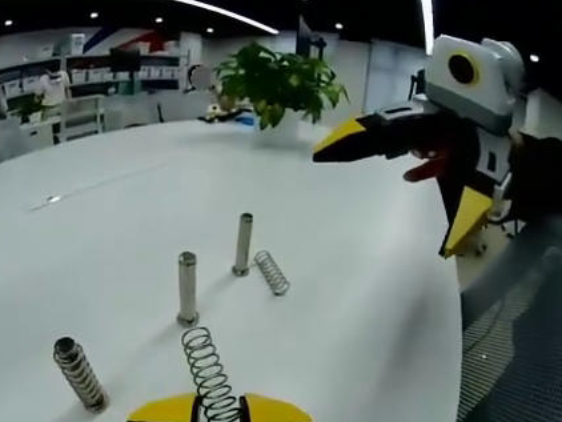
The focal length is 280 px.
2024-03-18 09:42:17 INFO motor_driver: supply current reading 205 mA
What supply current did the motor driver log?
The motor driver logged a supply current of 205 mA.
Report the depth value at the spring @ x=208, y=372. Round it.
0.15 meters
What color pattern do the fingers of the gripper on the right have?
They are black with yellow tips.
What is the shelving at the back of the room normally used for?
Shelving is normally used for storing and organizing things.
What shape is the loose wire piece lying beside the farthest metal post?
It is coiled into a helix, like a corkscrew.
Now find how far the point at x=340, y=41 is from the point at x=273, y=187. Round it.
6.24 meters
